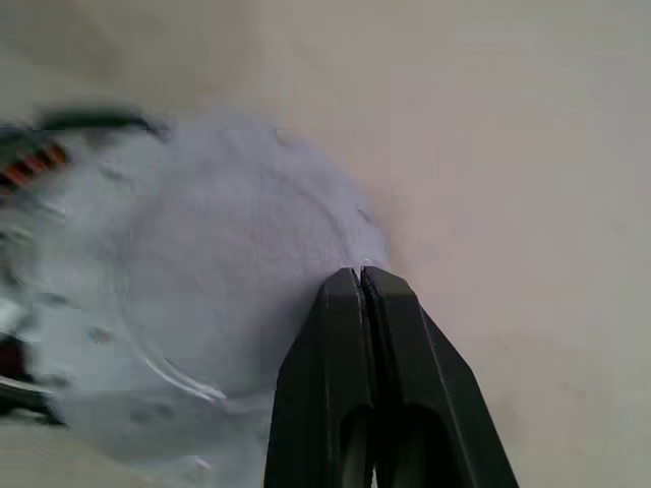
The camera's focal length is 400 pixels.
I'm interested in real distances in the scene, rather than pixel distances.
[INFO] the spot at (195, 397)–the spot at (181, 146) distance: 5.8 centimeters
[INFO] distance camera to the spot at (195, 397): 8.3 centimeters
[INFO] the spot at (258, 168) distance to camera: 10.2 centimeters
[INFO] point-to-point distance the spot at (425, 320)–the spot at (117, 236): 6.6 centimeters
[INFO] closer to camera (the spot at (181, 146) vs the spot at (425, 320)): the spot at (425, 320)
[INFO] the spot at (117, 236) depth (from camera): 8.6 centimeters
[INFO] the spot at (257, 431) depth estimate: 8.6 centimeters
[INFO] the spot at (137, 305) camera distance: 8.3 centimeters
